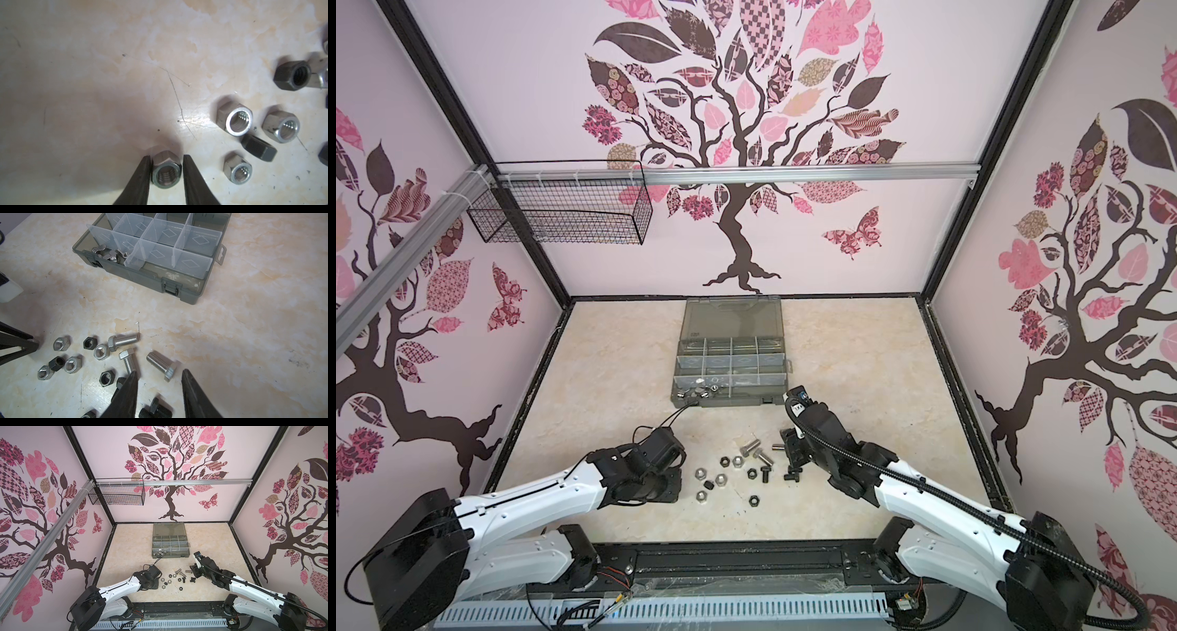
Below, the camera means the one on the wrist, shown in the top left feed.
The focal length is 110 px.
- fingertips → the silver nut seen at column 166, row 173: 10 millimeters
